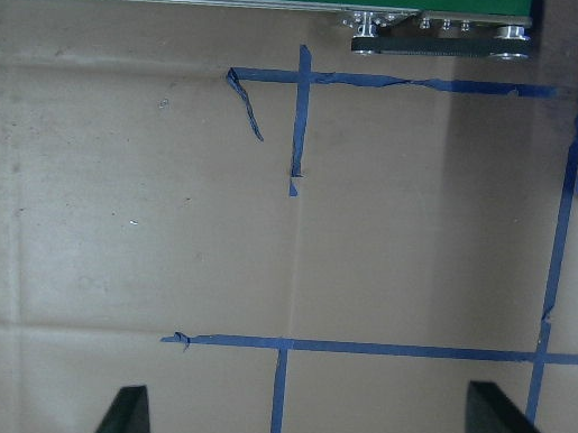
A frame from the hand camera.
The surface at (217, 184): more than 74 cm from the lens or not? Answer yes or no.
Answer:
no
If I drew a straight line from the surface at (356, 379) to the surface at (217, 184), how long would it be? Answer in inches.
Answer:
Just about 8.8 in.
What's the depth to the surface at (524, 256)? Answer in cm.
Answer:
About 47.9 cm from the camera.
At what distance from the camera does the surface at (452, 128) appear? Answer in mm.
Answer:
That's 455 mm.
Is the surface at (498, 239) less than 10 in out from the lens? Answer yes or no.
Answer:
no
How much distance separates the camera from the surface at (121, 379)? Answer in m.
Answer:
Depth: 0.487 m.
